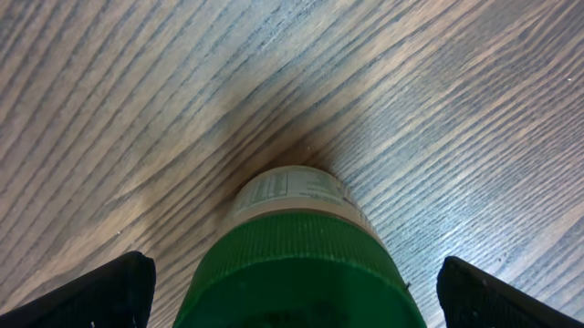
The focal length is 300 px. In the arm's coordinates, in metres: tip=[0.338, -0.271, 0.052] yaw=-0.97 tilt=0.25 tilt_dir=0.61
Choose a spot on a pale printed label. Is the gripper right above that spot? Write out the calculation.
Pale printed label: pixel (290, 186)
Where the gripper would land: (291, 207)
Gap right in the picture ≈ -0.001 m
Gap up in the picture ≈ 0.022 m
Picture right, in the arm's axes = (cos(yaw), sin(yaw)) = (cos(-0.97), sin(-0.97)) = (0.565, -0.825)
Picture up, in the arm's axes = (-sin(yaw), cos(yaw)) = (0.825, 0.565)
Move = gap right × picture right + gap up × picture up = -0.001 × (0.565, -0.825) + 0.022 × (0.825, 0.565) = (0.018, 0.013) m
Goal = tip + move = (0.338, -0.271) + (0.018, 0.013) = (0.356, -0.258) m
Distance to move = √(0.018² + 0.013²) = 0.022 m
Lined up (within 0.02 m)? 0.022 ≥ 0.02, so no
